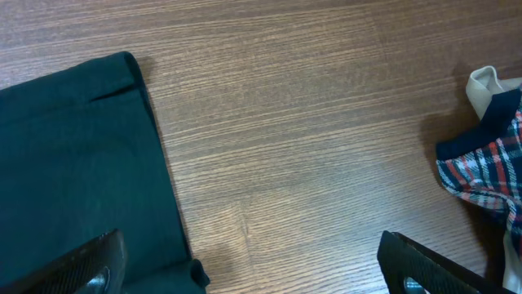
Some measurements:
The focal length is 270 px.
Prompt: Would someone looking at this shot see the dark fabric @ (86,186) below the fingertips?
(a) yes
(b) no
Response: (b)

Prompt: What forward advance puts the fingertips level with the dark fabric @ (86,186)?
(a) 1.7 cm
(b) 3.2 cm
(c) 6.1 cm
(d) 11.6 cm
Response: (d)

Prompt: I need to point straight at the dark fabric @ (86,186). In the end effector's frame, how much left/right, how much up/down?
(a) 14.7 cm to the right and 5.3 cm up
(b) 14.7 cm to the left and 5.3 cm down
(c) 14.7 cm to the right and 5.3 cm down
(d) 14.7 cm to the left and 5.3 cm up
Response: (b)

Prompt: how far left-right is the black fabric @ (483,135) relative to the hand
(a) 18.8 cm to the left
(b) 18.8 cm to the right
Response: (b)

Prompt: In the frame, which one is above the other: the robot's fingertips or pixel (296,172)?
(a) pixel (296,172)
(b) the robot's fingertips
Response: (a)

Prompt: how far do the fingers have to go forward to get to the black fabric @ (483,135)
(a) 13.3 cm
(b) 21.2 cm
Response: (a)

